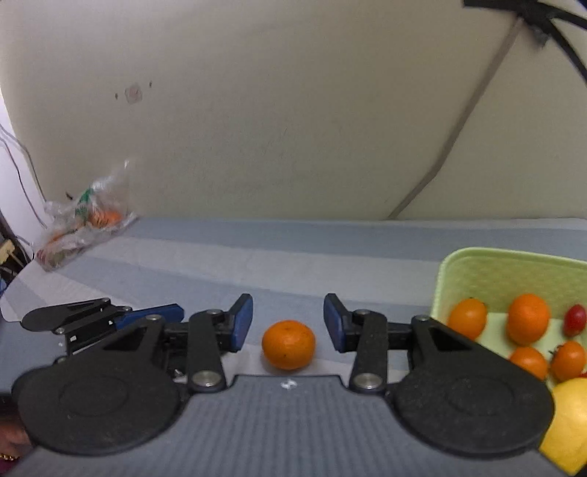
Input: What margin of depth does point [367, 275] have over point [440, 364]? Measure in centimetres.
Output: 18.2
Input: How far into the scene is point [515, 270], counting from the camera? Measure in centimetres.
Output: 14.7
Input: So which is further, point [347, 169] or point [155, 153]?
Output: point [155, 153]
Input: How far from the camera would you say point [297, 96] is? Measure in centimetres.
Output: 27.4
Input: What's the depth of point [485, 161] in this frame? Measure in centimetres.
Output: 24.9
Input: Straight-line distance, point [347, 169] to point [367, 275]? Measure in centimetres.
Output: 13.7
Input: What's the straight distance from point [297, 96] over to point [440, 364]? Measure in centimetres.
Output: 29.0
